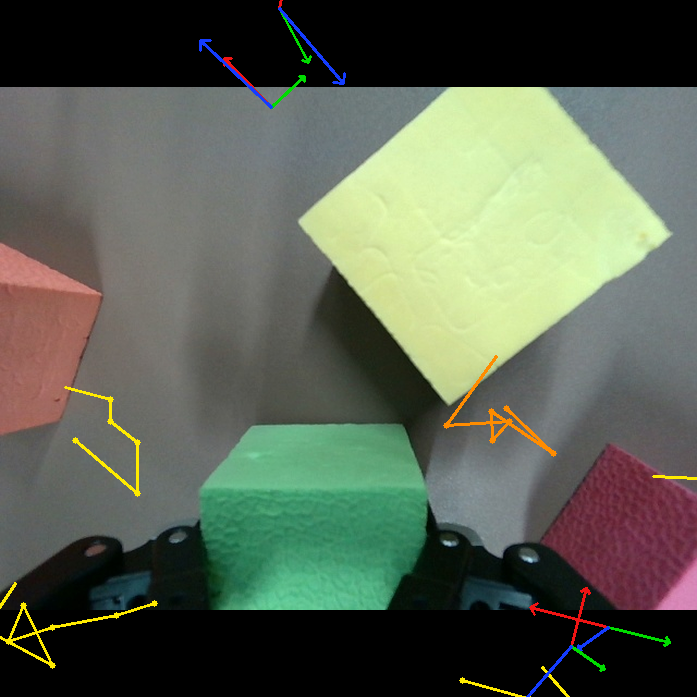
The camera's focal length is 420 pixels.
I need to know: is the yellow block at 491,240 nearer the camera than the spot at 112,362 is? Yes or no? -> yes
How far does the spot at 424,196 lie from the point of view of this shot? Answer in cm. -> In this image, the depth of the spot at 424,196 is roughly 10cm.
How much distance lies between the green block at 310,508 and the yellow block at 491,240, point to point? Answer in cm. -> The direct distance between the green block at 310,508 and the yellow block at 491,240 works out to 8cm.
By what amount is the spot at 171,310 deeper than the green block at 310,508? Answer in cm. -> With the green block at 310,508 set to zero depth, the spot at 171,310 sits at 6cm.
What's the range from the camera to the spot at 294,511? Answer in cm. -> Seen from the camera, the spot at 294,511 lies at a depth of 11cm.
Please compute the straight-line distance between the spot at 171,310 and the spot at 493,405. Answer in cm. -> The real-world distance between the spot at 171,310 and the spot at 493,405 is approximately 14cm.
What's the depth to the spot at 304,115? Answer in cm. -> The range from the camera to the spot at 304,115 is 16cm.
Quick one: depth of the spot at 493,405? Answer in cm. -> In this image, the depth of the spot at 493,405 is roughly 16cm.
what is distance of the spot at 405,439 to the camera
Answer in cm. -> The spot at 405,439 lies at roughly 15cm from the camera.
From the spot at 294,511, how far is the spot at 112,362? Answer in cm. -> Taking depth into account, the spot at 294,511 and the spot at 112,362 are 12cm apart.
